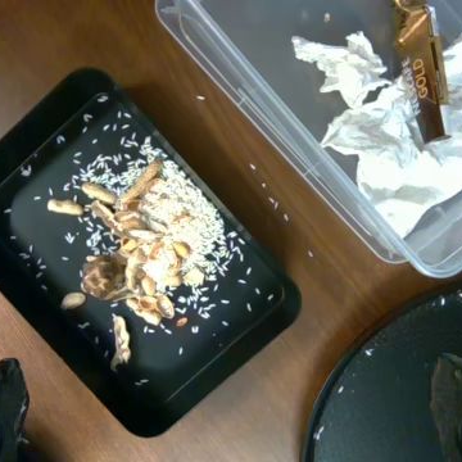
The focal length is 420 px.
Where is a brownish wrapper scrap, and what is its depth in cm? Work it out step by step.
Pixel: (417, 42)
Edges: (403, 72), (442, 66)
Size in pixels = sqrt((442 - 403)^2 + (72 - 66)^2) = 39 px
Actual size: about 3.0 cm
Distance from the camera = focal length * actual size / size in pixels = 420 * 3.0 / 39 = 32.3 cm
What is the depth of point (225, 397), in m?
0.385
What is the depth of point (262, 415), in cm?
38.5
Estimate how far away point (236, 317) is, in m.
0.378
